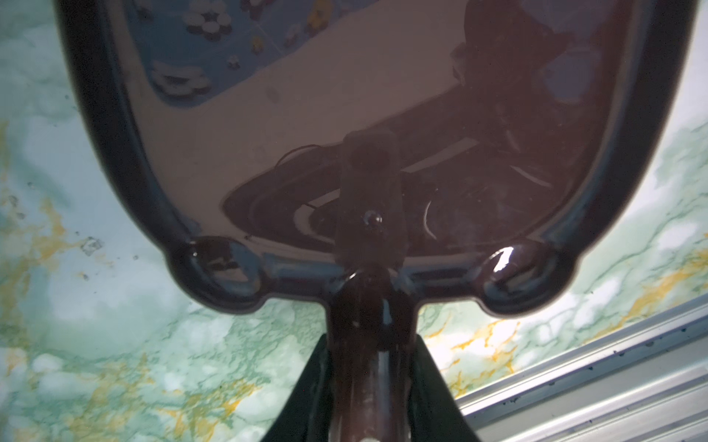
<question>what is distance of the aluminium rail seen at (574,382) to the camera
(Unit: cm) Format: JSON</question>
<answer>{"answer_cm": 16.0}</answer>
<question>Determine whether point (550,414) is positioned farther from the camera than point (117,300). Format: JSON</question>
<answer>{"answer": true}</answer>
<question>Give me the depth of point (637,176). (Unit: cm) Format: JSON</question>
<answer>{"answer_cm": 10.4}</answer>
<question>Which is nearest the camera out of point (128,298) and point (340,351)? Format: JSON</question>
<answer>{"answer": "point (340,351)"}</answer>
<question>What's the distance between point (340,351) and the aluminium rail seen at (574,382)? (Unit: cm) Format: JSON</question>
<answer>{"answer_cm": 17.5}</answer>
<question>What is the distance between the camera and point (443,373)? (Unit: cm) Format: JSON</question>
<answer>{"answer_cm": 13.3}</answer>
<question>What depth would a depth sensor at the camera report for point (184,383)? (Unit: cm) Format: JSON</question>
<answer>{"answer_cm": 12.7}</answer>
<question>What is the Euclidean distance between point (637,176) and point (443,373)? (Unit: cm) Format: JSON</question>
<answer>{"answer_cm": 12.3}</answer>
